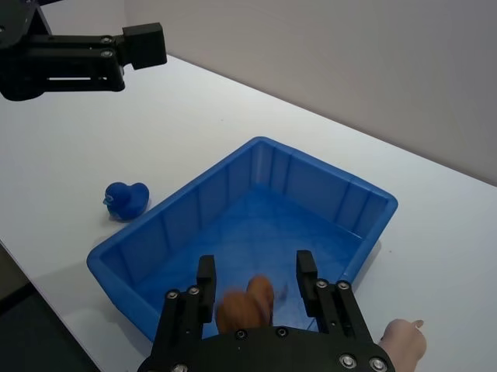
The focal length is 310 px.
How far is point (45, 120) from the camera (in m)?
0.519
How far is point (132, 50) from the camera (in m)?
0.151
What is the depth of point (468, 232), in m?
0.376
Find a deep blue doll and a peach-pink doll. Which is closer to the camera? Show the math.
Deep blue doll: pixel (124, 200), depth ≈ 34.4 cm
Peach-pink doll: pixel (401, 341), depth ≈ 22.9 cm
Compare the depths: 22.9 < 34.4
Closer: peach-pink doll
